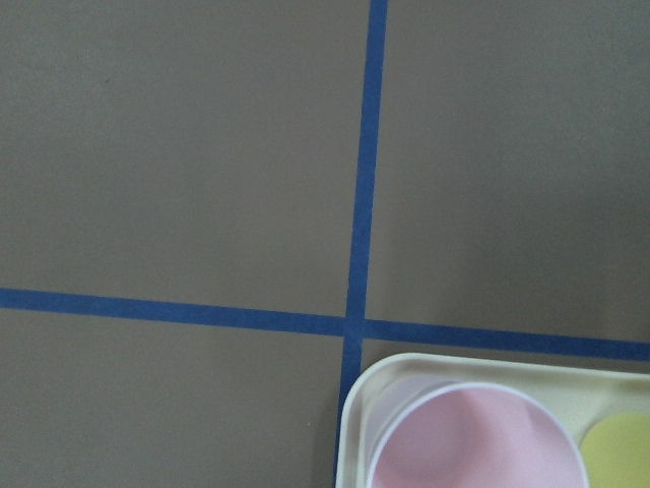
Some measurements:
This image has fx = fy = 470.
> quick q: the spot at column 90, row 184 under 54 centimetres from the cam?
yes
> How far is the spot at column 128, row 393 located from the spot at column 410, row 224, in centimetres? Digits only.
17.0
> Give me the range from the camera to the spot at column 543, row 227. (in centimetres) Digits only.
25.7
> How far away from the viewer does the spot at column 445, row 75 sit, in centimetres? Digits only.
26.4
